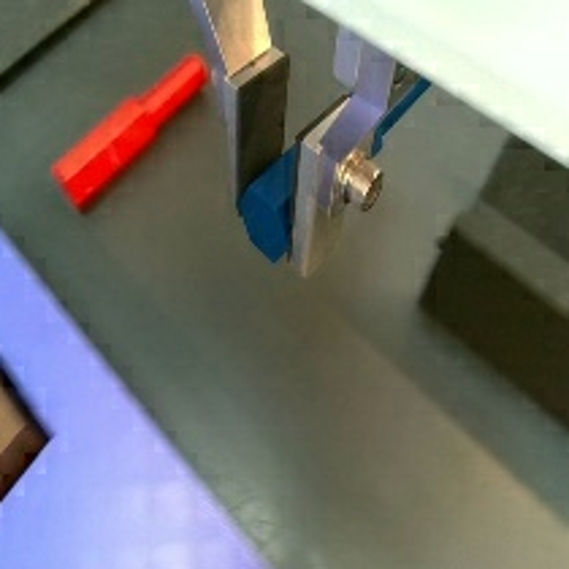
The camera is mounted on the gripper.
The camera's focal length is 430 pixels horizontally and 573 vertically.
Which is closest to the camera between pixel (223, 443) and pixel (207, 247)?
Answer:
Pixel (223, 443) is closer.
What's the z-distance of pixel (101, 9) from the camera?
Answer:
About 30.6 cm.
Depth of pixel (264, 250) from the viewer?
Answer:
15.9 cm, roughly.
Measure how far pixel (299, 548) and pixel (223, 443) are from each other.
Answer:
My estimate is 4.6 cm.
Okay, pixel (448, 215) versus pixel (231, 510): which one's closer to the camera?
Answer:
I'd say pixel (231, 510).
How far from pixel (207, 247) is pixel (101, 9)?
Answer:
They're about 18.5 cm apart.
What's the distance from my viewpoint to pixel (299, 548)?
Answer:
Looks like 16.9 cm.
